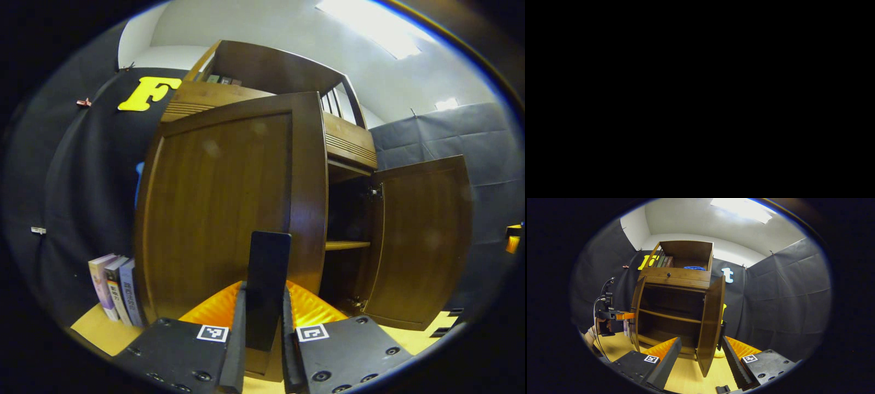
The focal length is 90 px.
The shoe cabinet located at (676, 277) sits 555 mm from the camera.
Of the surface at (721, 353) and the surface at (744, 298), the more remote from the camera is the surface at (744, 298).
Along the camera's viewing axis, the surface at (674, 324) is 876 mm out.
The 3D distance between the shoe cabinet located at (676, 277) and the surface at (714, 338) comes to 475 mm.
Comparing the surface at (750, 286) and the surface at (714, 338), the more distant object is the surface at (750, 286).
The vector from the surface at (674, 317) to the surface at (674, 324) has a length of 375 mm.
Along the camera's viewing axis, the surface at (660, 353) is 81 mm out.
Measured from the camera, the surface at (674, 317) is 572 mm away.
